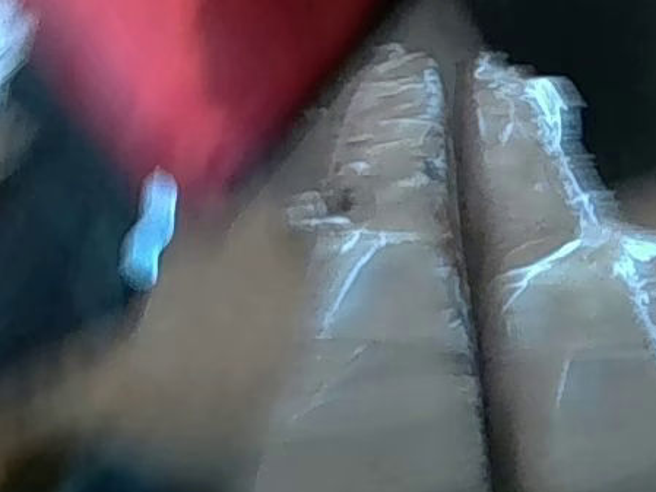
Operator: When you look at this picture and think about how far things are from the camera, which would you say is nearer, the spot at pixel [8, 9] or the spot at pixel [193, 483]?
Robot: The spot at pixel [8, 9]
Operator: depth of the spot at pixel [180, 438]
Robot: ~56.4 cm
Operator: What's the distance between the spot at pixel [180, 438] and the spot at pixel [211, 34]?
Robot: ~34.7 cm
